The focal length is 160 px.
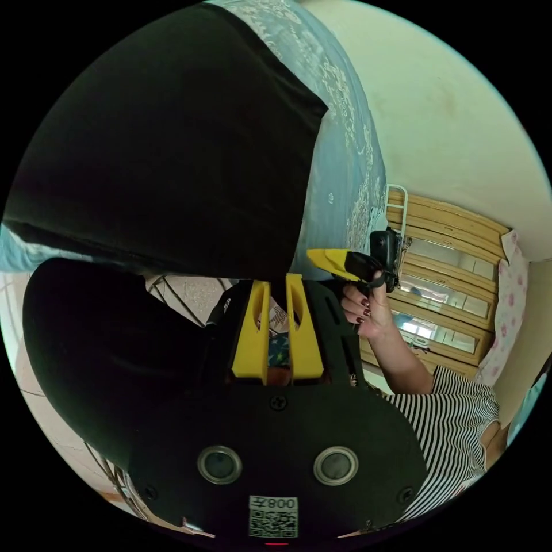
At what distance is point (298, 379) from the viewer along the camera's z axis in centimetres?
6.1

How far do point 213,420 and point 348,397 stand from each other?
4.9 centimetres

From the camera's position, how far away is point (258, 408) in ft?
0.147

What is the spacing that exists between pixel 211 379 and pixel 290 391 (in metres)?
0.034

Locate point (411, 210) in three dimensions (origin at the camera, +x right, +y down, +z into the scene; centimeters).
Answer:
(132.6, -71.3, 119.3)

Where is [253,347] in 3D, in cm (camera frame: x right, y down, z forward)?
(-1.2, 3.1, 7.2)

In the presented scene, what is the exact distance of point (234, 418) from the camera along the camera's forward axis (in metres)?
0.041

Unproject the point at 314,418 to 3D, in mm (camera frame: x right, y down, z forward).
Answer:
(12, 46, 42)

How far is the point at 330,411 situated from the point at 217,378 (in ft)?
0.153

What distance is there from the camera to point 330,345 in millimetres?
73

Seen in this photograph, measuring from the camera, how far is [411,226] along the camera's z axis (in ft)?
4.041

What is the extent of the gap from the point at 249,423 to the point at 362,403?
4.1 cm

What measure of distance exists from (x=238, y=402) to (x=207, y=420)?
13 millimetres

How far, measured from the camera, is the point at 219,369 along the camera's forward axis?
2.45 inches

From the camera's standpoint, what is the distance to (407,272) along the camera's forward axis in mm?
1387

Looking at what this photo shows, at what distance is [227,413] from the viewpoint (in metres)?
0.043

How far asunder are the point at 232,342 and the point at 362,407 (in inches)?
2.49

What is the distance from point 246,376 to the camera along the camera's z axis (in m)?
0.062
